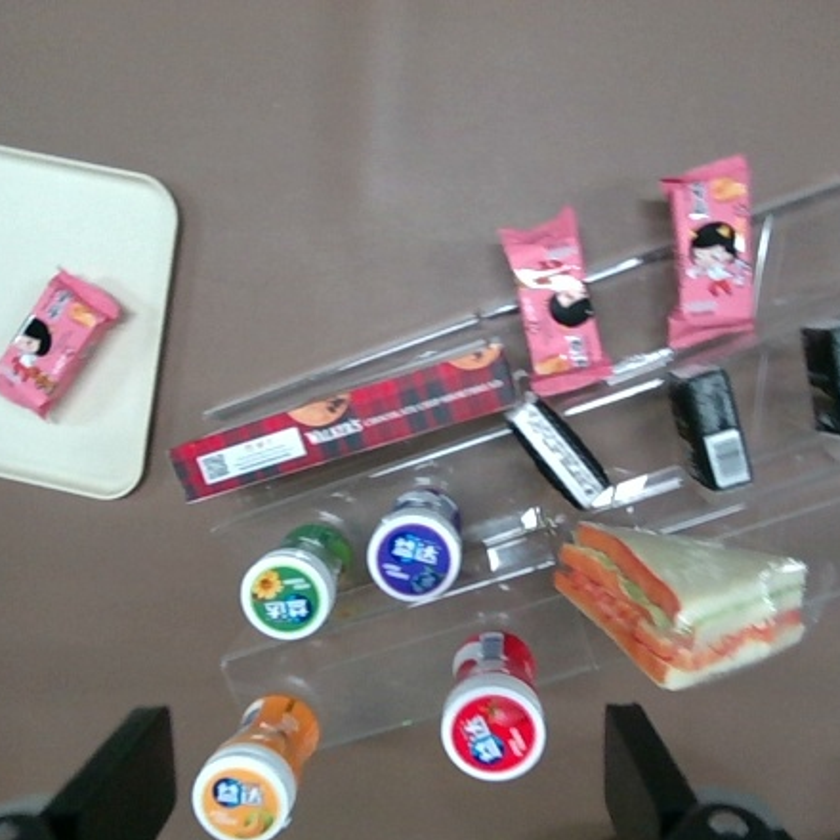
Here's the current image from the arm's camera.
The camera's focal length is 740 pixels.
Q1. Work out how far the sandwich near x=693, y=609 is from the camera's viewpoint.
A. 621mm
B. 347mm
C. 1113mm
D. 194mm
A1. B. 347mm

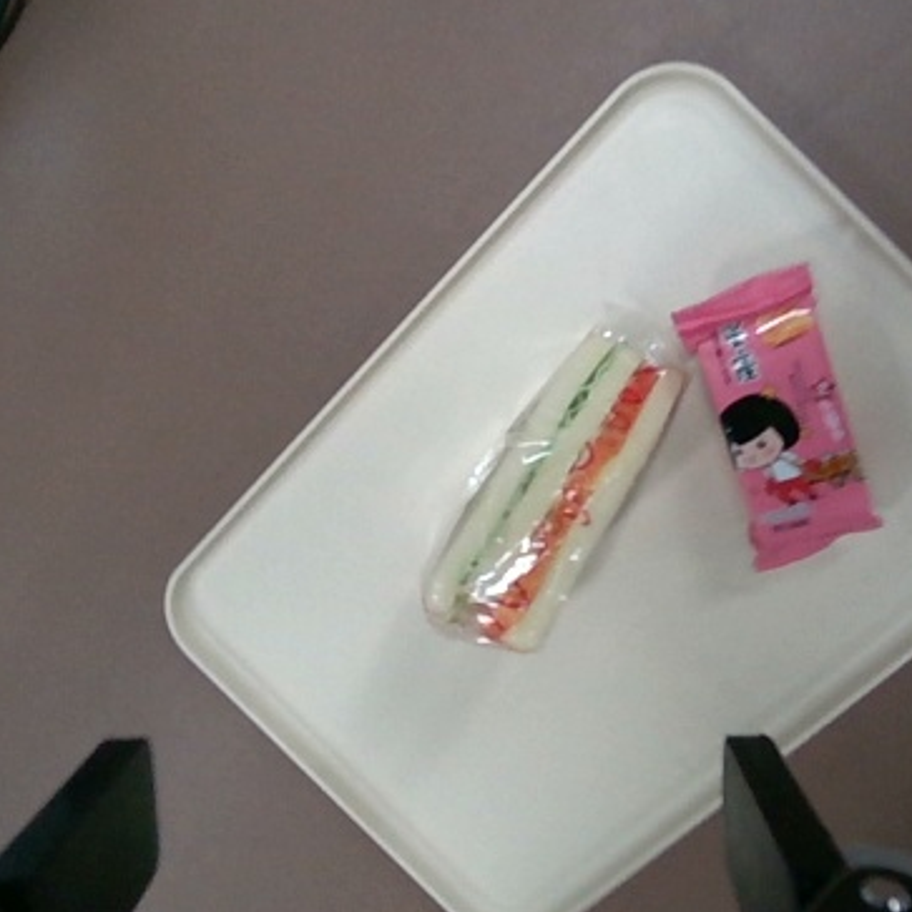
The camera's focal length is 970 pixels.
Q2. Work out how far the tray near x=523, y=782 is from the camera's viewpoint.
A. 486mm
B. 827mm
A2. A. 486mm

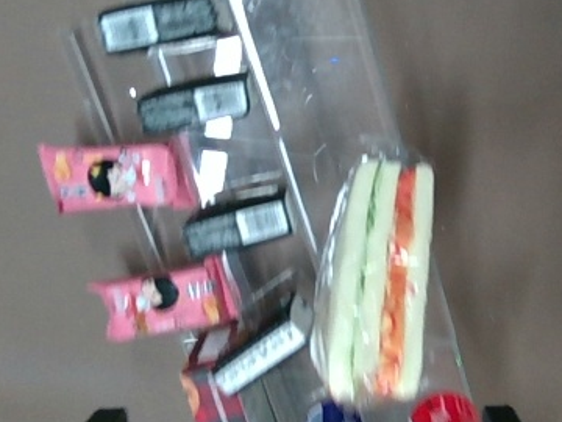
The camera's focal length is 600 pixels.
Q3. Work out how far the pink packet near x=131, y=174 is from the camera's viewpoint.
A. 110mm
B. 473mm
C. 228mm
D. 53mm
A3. B. 473mm

